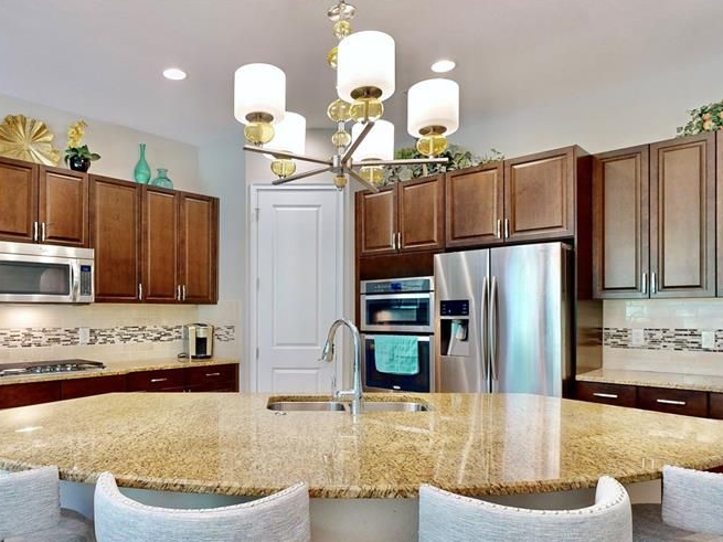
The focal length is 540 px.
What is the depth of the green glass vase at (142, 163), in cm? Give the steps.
Opposite edges: (145, 144), (137, 183)
Real span ≈ 31.8 cm
Span in pixels = sqrt((145 - 137)^2 + (183 - 144)^2) = 40 px
Depth = focal length * real span / span in pixels = 540 * 31.8 / 40 = 429.3 cm
